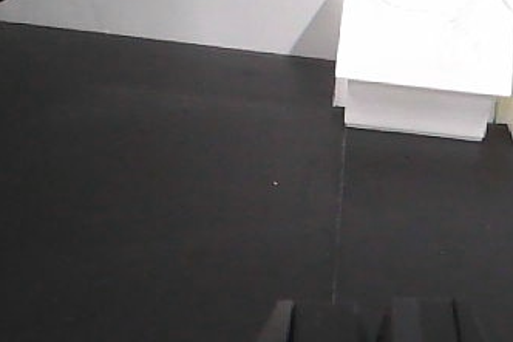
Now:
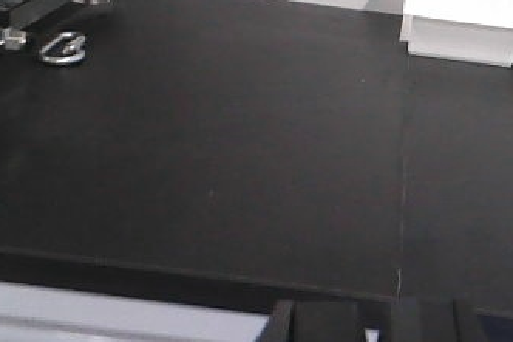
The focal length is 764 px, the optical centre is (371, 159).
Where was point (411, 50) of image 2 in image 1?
[348, 120]
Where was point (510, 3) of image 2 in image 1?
[480, 59]
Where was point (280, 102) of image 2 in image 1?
[142, 239]
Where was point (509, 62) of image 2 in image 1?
[478, 135]
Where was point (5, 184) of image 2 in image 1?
out of view
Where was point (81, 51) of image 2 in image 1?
out of view
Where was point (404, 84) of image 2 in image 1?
[335, 184]
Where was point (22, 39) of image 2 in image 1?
out of view
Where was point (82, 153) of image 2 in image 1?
out of view
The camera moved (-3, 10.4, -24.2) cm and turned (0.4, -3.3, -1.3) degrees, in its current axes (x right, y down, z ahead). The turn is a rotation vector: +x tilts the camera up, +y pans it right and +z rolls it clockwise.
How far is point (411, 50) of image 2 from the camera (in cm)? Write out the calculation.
Same point in image 1: (348, 120)
Lens distortion: small
Corrected for the turn = (348, 120) rotated by (-0.4, 3.3, 1.3) degrees = (393, 125)
Shift in y = 125 − 50 = 75 px
Pixels from centre = 125 − 159 = -34 px
Depth = (focal length × move down − pixels from centre × move ahead) ÷ shift = (764 × 10.4 − (-34) × (-24.2)) ÷ 75 = (7945.6 − 822.8) ÷ 75 = 7122.8 ÷ 75 = 95.0 cm
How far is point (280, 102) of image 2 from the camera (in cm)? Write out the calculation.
Same point in image 1: (142, 239)
Lens distortion: small
Corrected for the turn = (142, 239) rotated by (-0.4, 3.3, 1.3) degrees = (187, 238)
Shift in y = 238 − 102 = 136 px
Pixels from centre = 238 − 159 = 79 px
Depth = (focal length × move down − pixels from centre × move ahead) ÷ shift = (764 × 10.4 − 79 × (-24.2)) ÷ 136 = (7945.6 − (-1911.8)) ÷ 136 = 9857.4 ÷ 136 = 72.5 cm
